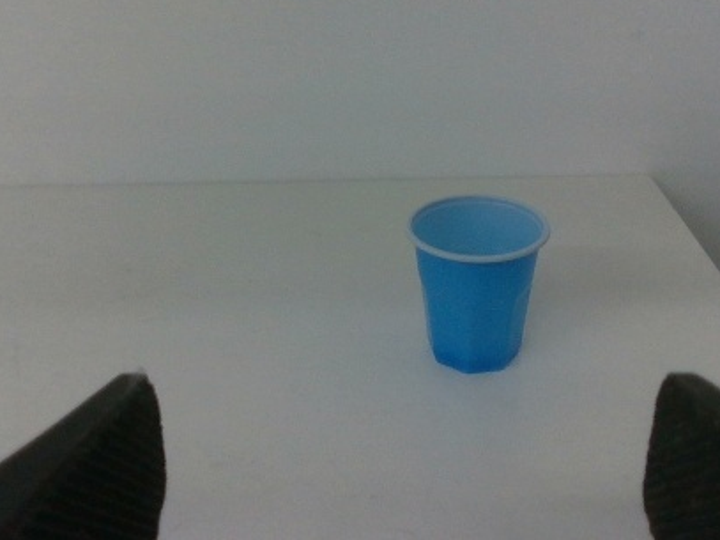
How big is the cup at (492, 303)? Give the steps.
Physical size ≈ 9.2 cm
Endpoints: (472, 195), (504, 368)
Size in the image = √((504 − 472)² + (368 − 195)²) = 176 px
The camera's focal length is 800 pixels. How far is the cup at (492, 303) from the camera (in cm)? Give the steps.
Depth = focal length × physical size / size in the image = 800 × 9.2 / 176 = 41.8 cm
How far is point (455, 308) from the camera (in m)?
0.393
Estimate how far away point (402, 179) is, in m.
0.657
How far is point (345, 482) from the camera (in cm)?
35.1
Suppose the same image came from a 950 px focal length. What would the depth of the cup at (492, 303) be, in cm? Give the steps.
Depth = focal length × physical size / size in the image = 950 × 9.2 / 176 = 49.7 cm
